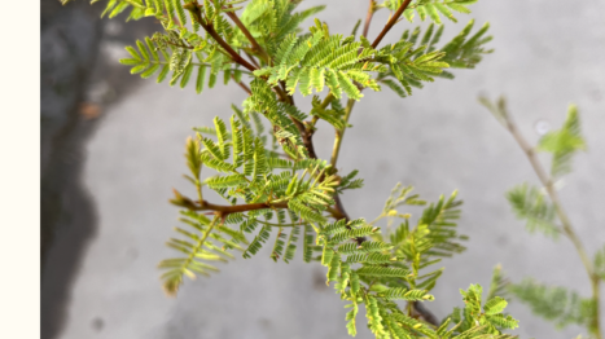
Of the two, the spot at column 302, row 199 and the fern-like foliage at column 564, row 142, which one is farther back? The fern-like foliage at column 564, row 142
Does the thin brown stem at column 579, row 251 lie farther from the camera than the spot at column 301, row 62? Yes
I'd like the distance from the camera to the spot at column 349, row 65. ~17.2 inches
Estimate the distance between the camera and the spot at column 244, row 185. ~17.1 inches
